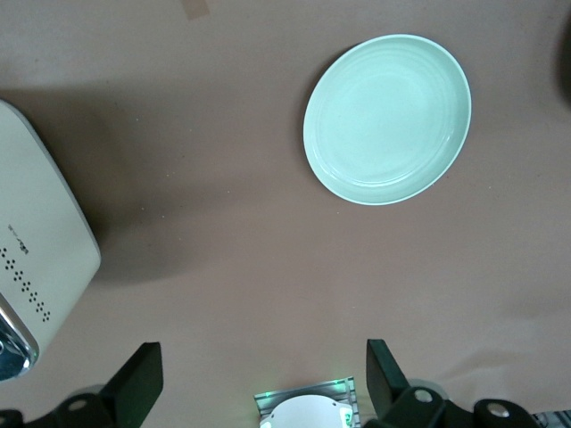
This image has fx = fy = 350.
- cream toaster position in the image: 35,259
